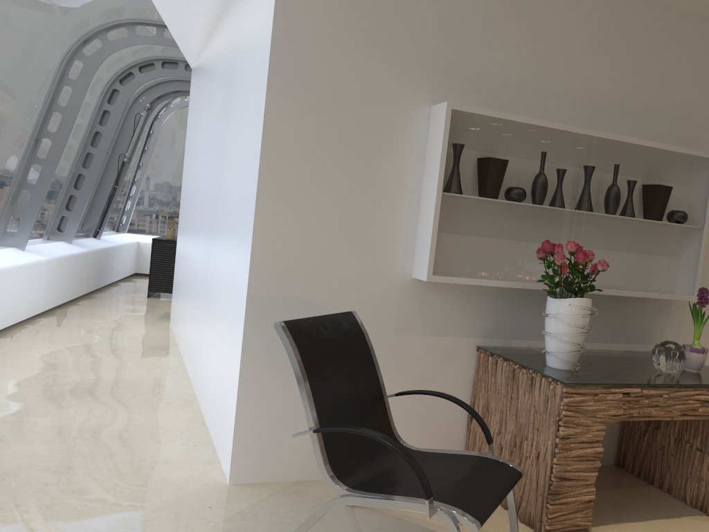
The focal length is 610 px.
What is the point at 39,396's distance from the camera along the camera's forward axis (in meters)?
4.10

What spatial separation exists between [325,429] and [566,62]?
2.57 meters

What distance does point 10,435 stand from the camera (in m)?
3.42

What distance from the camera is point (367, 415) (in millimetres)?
2687

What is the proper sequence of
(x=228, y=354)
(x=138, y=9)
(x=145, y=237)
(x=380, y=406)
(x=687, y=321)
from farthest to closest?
(x=145, y=237) > (x=138, y=9) > (x=687, y=321) > (x=228, y=354) > (x=380, y=406)

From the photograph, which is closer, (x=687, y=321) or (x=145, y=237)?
(x=687, y=321)

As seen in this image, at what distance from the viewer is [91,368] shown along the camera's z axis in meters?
4.91

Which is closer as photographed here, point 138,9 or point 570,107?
point 570,107

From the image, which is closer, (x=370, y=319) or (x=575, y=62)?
(x=370, y=319)

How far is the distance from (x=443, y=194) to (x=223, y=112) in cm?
190

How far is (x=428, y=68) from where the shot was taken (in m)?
3.24

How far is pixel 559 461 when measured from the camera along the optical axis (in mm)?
2843

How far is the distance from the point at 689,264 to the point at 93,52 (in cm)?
631

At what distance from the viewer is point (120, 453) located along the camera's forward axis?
3.33 meters

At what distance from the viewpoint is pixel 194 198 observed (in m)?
5.63

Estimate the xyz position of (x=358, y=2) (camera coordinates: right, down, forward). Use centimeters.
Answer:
(2, -132, 307)

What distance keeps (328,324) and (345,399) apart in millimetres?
335

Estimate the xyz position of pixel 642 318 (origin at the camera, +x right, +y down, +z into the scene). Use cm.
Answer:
(185, 34, 394)

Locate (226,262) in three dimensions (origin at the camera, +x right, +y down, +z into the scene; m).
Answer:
(-0.77, -0.02, 3.69)

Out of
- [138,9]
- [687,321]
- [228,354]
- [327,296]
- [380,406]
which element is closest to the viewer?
[380,406]

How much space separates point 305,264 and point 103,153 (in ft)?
19.4

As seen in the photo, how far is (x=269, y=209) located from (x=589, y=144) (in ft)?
6.02

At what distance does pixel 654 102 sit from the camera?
12.5 ft
